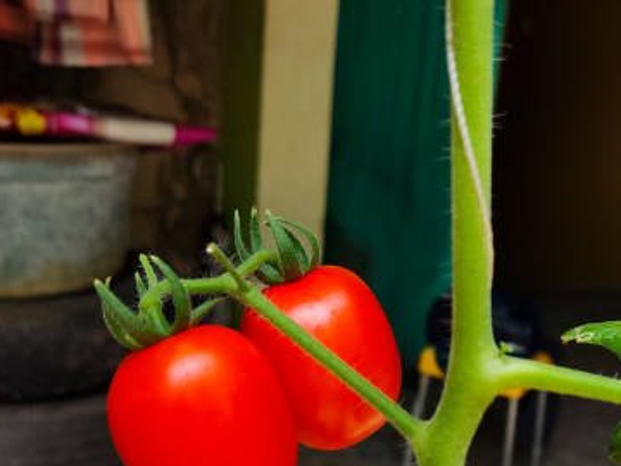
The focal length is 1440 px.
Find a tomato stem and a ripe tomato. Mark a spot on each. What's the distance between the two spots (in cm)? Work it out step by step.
Tomato stem: pixel (332, 363), depth ≈ 35.8 cm
Ripe tomato: pixel (204, 428), depth ≈ 38.0 cm
Gap across the image ≈ 4.0 cm
Depth gap = 38.0 - 35.8 = 2.2 cm
Distance = √(gap across the image² + depth gap²) = √(4.0² + 2.2²) = 4.6 cm
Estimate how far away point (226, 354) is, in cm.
37.8
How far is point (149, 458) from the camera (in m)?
0.386
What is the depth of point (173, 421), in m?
0.379
